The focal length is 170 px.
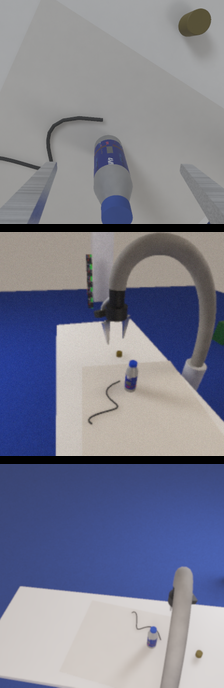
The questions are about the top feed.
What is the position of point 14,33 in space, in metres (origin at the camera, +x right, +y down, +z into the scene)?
(-0.133, -0.107, 0.223)

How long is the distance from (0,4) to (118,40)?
16.1 cm

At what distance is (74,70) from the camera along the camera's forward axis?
0.24m

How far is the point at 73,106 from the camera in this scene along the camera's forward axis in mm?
263

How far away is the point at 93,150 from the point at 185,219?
9.25 inches

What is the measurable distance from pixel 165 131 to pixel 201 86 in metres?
0.09

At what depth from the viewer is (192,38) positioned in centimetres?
24.7

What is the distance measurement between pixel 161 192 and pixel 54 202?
0.648 feet

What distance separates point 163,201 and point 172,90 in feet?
0.69

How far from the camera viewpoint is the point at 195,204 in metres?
0.35

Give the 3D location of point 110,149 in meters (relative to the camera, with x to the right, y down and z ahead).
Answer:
(-0.002, 0.052, 0.242)

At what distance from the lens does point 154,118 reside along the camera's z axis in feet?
0.92

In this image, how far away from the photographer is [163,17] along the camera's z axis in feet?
0.77

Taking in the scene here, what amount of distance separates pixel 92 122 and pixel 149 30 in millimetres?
157

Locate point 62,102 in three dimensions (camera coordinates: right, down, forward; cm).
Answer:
(-7.6, -1.4, 25.9)

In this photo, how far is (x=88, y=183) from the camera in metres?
0.31

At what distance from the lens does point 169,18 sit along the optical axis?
0.24 m

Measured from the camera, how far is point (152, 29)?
0.24m
